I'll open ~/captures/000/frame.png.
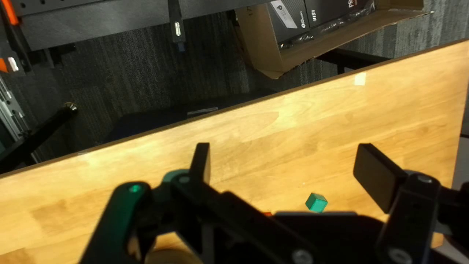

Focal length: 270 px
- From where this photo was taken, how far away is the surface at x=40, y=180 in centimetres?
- Looks like 47.4 cm.
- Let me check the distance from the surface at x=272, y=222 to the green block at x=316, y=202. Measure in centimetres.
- About 57.6 cm apart.
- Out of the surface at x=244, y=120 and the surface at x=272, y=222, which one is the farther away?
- The surface at x=244, y=120 is further away.
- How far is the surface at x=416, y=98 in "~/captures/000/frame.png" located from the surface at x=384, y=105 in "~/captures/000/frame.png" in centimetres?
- Close to 7.4 cm.
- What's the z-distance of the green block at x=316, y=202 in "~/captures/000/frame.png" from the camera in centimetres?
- Somewhere near 61.5 cm.
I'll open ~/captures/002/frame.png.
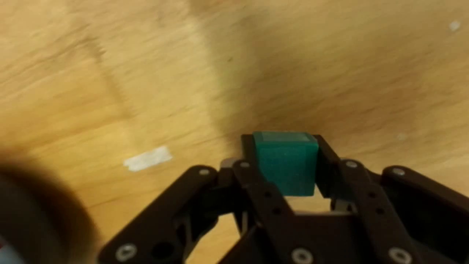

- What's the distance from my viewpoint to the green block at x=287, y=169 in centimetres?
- It's about 14.7 cm away.
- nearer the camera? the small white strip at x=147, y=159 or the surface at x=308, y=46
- The surface at x=308, y=46 is in front.
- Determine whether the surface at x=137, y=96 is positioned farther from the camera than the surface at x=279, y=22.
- yep
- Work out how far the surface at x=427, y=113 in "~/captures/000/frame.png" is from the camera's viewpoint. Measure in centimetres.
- That's 58.5 cm.
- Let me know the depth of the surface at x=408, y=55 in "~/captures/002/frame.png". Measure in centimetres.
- Approximately 16.5 cm.
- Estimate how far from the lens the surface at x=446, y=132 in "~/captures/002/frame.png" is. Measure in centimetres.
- 17.9 cm, roughly.
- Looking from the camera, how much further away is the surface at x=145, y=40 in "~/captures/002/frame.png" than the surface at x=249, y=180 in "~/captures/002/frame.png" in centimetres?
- Roughly 6.9 cm farther from the camera.
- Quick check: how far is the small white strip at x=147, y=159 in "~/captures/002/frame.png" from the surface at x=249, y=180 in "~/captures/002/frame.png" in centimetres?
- It comes to 13.0 cm.
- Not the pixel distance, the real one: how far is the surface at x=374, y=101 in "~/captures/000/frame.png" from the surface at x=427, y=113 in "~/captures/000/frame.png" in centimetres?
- 14.2 cm
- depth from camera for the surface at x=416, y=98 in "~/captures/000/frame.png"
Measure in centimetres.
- Roughly 56.4 cm.
